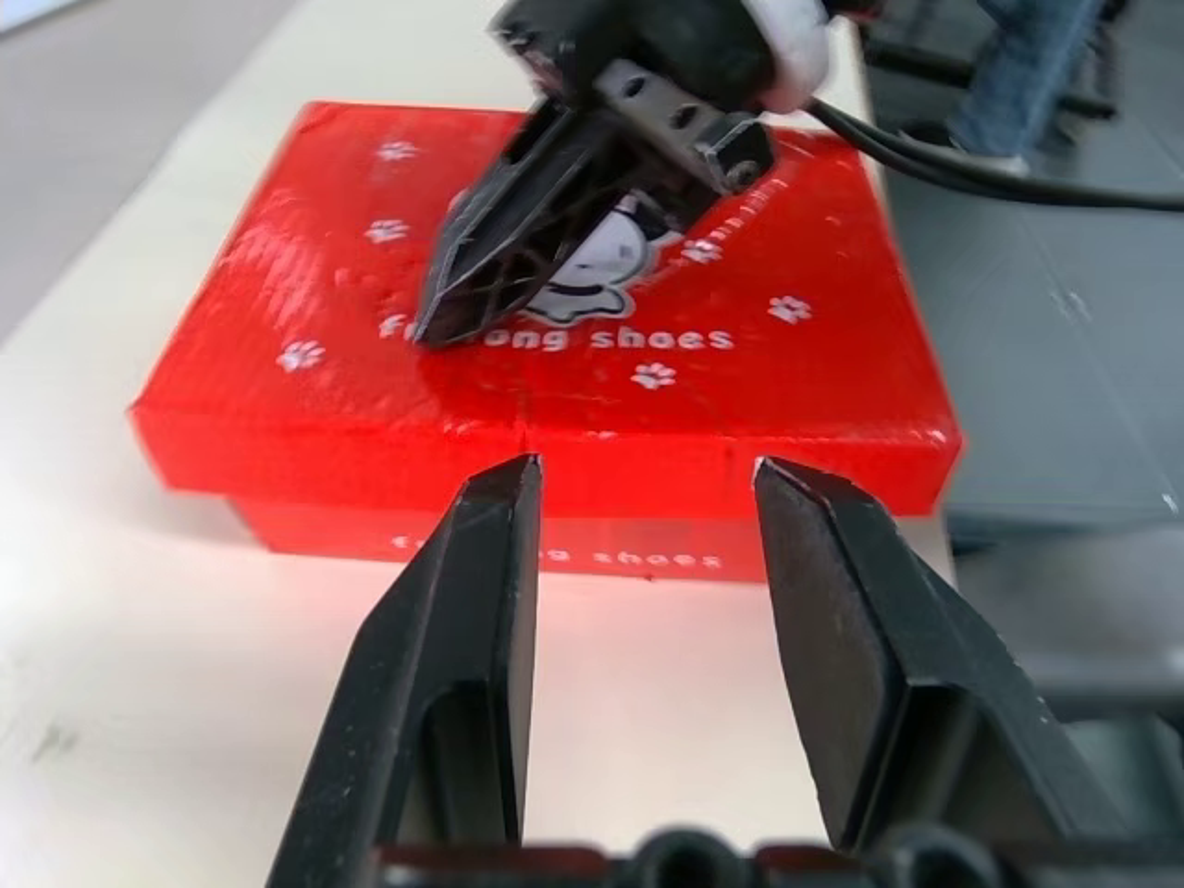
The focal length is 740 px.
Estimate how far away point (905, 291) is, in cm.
21.7
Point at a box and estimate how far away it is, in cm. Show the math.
Pixel: (676, 359)
Edges: (184, 319), (935, 366)
Size in the image = sqrt((935 - 184)^2 + (366 - 319)^2) = 752 px
Physical size ≈ 20.7 cm
Depth = focal length * physical size / size in the image = 740 * 20.7 / 752 = 20.4 cm
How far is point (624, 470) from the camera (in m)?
0.189
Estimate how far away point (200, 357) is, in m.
0.193
